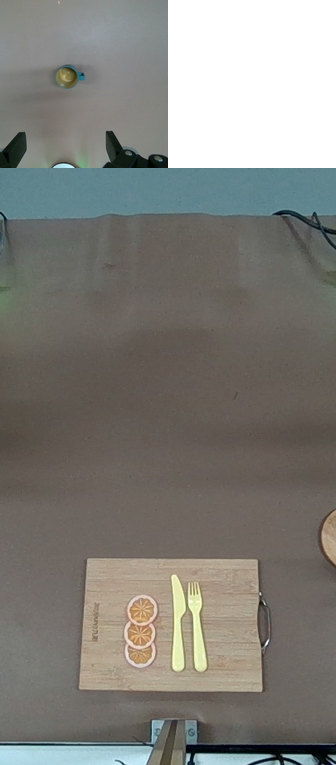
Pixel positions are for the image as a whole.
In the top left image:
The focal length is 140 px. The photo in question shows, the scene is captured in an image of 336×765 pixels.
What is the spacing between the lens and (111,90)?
60.9cm

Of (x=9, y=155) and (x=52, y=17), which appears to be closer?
(x=9, y=155)

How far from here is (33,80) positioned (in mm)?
578

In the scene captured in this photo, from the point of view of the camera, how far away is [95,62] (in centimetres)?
57.4

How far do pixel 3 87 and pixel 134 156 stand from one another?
62.0 centimetres

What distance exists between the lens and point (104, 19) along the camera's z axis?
0.533 metres

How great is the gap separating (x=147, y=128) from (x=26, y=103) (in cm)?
58.3

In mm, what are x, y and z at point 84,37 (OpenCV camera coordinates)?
(0, -188, 545)

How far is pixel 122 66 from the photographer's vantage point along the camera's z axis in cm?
58.5

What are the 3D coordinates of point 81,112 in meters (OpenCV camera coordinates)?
(-0.011, 0.132, 0.628)

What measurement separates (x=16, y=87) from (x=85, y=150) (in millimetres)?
453

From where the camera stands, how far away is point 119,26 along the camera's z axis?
1.783ft

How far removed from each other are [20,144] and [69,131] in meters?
0.544

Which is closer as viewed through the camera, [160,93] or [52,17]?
[52,17]

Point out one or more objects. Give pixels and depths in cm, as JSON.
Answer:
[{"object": "cup", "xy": [67, 77], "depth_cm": 57.4}]

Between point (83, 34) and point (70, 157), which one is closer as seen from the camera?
point (83, 34)

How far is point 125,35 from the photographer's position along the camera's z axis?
553mm

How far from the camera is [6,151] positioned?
11.0cm
